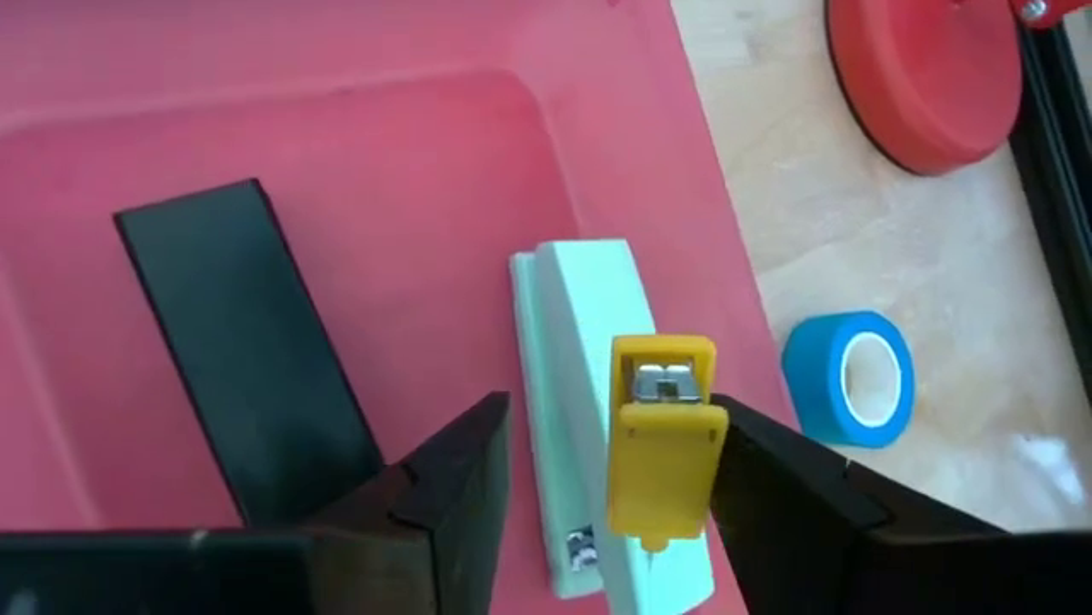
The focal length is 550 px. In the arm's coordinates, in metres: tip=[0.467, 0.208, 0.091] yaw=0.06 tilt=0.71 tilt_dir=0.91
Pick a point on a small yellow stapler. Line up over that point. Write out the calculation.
Small yellow stapler: pixel (659, 426)
Spot straight below the gripper: (601, 409)
Offset right in the image: about -0.003 m
Offset up in the image: about -0.002 m
Image right, in the arm's axes = (cos(yaw), sin(yaw)) = (cos(0.06), sin(0.06)) = (0.998, 0.060)
Image up, in the arm's axes = (-sin(yaw), cos(yaw)) = (-0.060, 0.998)
Move = offset right * image right + offset up * image up = -0.003 * (0.998, 0.060) + (-0.002) * (-0.060, 0.998) = (-0.003, -0.002) m
New position = tip + move = (0.467, 0.208) + (-0.003, -0.002) = (0.464, 0.206) m
Distance to move = sqrt((-0.003)^2 + (-0.002)^2) = 0.004 m
Lined up before moving (within 0.02 m)? 0.004 < 0.02, so yes
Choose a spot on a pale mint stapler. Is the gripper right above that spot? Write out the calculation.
Pale mint stapler: pixel (563, 376)
Spot straight below the gripper: (601, 409)
Offset right in the image: about 0.026 m, after correcting for the viewing angle (in raw pixels, the point is left of the landing spot)
Offset up in the image: about 0.010 m
Image right, in the arm's axes = (cos(yaw), sin(yaw)) = (cos(0.06), sin(0.06)) = (0.998, 0.060)
Image up, in the arm's axes = (-sin(yaw), cos(yaw)) = (-0.060, 0.998)
Move = offset right * image right + offset up * image up = 0.026 * (0.998, 0.060) + 0.010 * (-0.060, 0.998) = (0.025, 0.012) m
New position = tip + move = (0.467, 0.208) + (0.025, 0.012) = (0.492, 0.220) m
Distance to move = sqrt(0.025^2 + 0.012^2) = 0.028 m
Lined up (within 0.02 m)? 0.028 >= 0.02, so no
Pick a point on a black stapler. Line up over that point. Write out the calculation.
Black stapler: pixel (248, 342)
Spot straight below the gripper: (601, 409)
Offset right in the image: about -0.062 m
Offset up in the image: about 0.015 m
Image right, in the arm's axes = (cos(yaw), sin(yaw)) = (cos(0.06), sin(0.06)) = (0.998, 0.060)
Image up, in the arm's axes = (-sin(yaw), cos(yaw)) = (-0.060, 0.998)
Move = offset right * image right + offset up * image up = -0.062 * (0.998, 0.060) + 0.015 * (-0.060, 0.998) = (-0.063, 0.011) m
New position = tip + move = (0.467, 0.208) + (-0.063, 0.011) = (0.404, 0.219) m
Distance to move = sqrt((-0.063)^2 + 0.011^2) = 0.064 m
Lined up before moving (within 0.02 m)? 0.064 >= 0.02, so no
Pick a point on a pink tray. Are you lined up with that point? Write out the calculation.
Pink tray: pixel (256, 103)
Spot straight below the gripper: (601, 409)
Offset right in the image: about -0.066 m
Offset up in the image: about 0.093 m
Image right, in the arm's axes = (cos(yaw), sin(yaw)) = (cos(0.06), sin(0.06)) = (0.998, 0.060)
Image up, in the arm's axes = (-sin(yaw), cos(yaw)) = (-0.060, 0.998)
Move = offset right * image right + offset up * image up = -0.066 * (0.998, 0.060) + 0.093 * (-0.060, 0.998) = (-0.071, 0.089) m
New position = tip + move = (0.467, 0.208) + (-0.071, 0.089) = (0.396, 0.297) m
Distance to move = sqrt((-0.071)^2 + 0.089^2) = 0.114 m
Lined up (within 0.02 m)? 0.114 >= 0.02, so no
